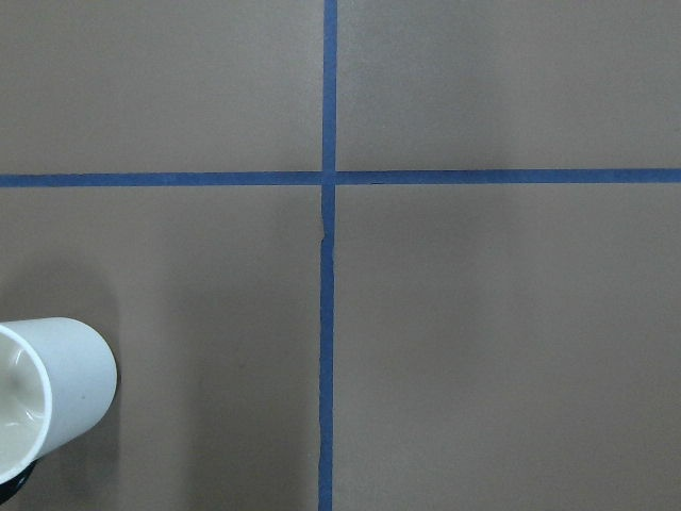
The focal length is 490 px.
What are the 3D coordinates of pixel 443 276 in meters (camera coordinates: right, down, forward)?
(0.073, 0.016, 0.355)

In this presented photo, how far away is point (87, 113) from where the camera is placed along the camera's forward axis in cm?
37.7

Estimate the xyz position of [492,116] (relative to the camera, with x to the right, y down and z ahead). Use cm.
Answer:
(10.9, -10.0, 35.8)

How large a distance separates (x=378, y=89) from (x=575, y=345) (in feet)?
0.76

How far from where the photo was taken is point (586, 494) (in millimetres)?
343

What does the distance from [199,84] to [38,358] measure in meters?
0.22

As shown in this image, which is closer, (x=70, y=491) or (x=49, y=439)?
(x=49, y=439)

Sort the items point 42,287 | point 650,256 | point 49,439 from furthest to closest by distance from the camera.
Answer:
point 42,287, point 650,256, point 49,439

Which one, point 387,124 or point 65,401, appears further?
point 387,124

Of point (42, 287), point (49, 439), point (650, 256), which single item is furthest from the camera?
point (42, 287)

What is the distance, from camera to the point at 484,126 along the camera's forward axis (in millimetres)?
358

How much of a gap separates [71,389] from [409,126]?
286mm

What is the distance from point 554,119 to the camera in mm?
355

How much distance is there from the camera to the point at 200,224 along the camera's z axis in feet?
1.21

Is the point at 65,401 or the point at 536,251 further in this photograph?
the point at 536,251

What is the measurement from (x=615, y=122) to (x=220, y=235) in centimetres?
29.8

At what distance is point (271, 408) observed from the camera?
1.177 ft

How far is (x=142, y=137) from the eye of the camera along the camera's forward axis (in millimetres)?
374

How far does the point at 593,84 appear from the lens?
35.5 cm

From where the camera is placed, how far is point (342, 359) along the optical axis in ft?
1.17

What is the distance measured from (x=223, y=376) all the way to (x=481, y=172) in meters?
0.24

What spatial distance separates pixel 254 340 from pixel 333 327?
0.06m

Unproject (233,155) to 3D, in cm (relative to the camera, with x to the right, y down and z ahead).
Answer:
(-8.1, -7.3, 36.9)
